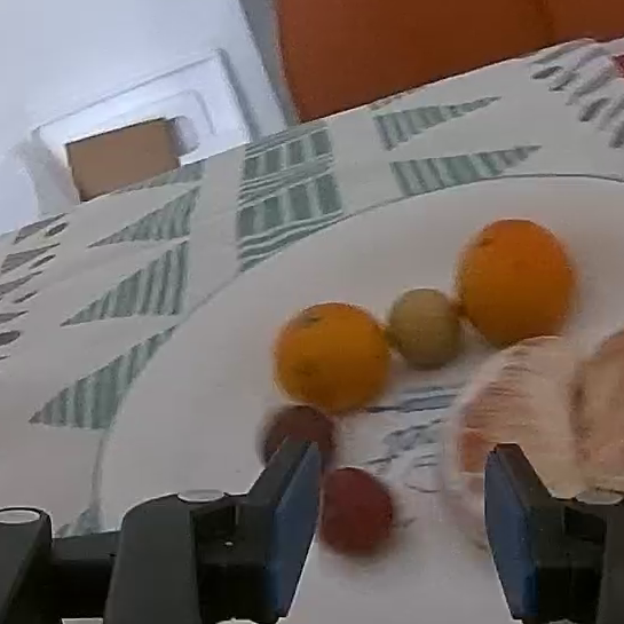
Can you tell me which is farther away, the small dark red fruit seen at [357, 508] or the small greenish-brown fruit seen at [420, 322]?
small greenish-brown fruit

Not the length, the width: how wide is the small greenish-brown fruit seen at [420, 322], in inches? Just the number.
1.0

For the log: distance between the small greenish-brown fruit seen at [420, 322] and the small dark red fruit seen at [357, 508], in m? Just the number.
0.079

